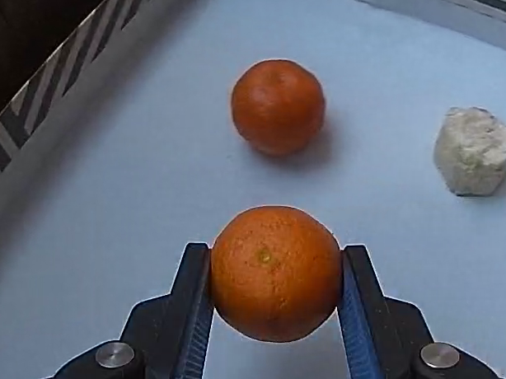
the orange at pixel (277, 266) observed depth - 0.103 metres.
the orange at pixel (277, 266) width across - 0.029 metres.
